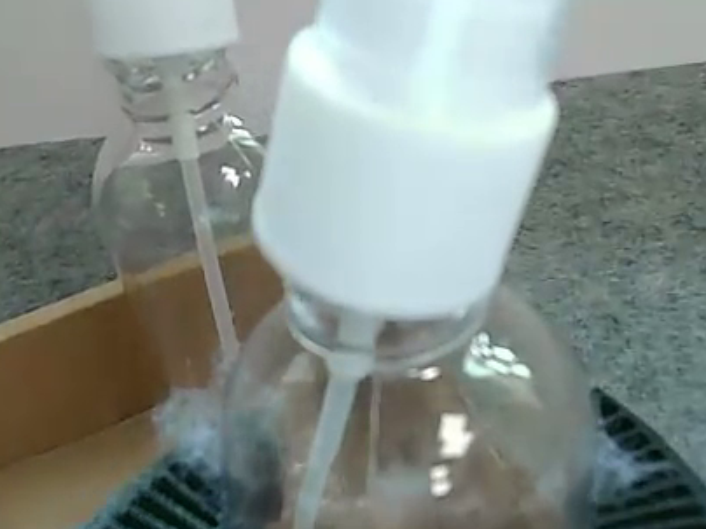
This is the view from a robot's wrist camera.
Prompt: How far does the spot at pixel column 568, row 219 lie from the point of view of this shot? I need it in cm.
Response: 24.2

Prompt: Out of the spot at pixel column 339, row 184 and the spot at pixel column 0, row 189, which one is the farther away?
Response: spot at pixel column 0, row 189

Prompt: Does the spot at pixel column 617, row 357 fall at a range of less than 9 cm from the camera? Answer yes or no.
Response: No.

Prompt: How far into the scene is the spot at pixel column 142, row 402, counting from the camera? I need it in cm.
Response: 20.2

